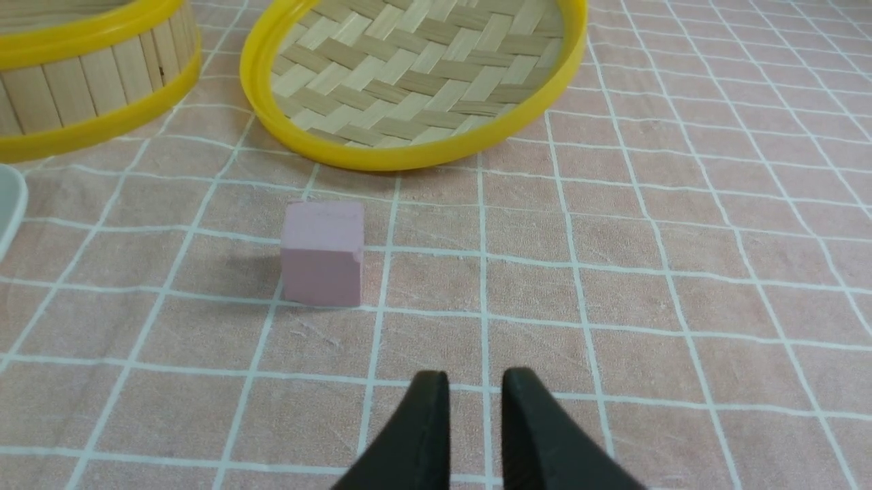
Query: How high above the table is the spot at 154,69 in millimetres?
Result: The spot at 154,69 is 28 millimetres above the table.
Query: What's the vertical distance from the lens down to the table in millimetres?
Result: The lens's height over the table is 214 millimetres.
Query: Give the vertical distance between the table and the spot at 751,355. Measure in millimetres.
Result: Relative to the table, the height of the spot at 751,355 is 0 millimetres.
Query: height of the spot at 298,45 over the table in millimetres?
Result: The spot at 298,45 is 16 millimetres above the table.
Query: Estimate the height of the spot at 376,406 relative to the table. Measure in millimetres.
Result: The spot at 376,406 is 0 millimetres above the table.
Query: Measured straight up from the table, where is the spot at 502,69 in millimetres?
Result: The spot at 502,69 is 38 millimetres above the table.
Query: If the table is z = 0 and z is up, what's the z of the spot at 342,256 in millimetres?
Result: Measured up from the table, the spot at 342,256 is at 31 millimetres.
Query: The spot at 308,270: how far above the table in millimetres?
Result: Relative to the table, the height of the spot at 308,270 is 22 millimetres.
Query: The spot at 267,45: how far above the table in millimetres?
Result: Measured up from the table, the spot at 267,45 is at 17 millimetres.
